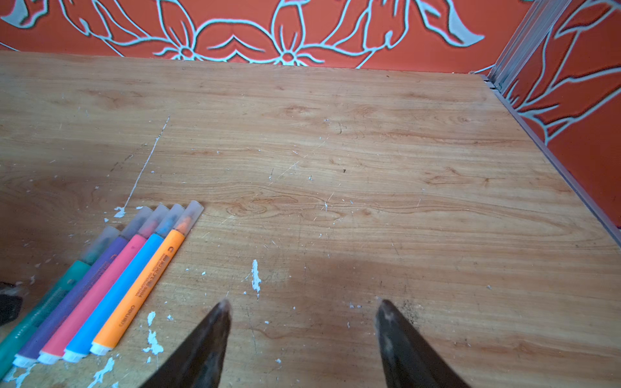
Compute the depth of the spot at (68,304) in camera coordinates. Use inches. 7.1 inches, roughly.
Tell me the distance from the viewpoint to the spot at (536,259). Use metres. About 0.218 metres from the camera.
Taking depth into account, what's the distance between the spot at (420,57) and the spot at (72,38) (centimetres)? Around 77.5 centimetres, point to point.
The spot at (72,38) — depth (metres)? That's 0.490 metres.
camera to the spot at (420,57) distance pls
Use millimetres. Looks like 463 millimetres.
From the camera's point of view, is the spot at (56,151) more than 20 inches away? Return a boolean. False
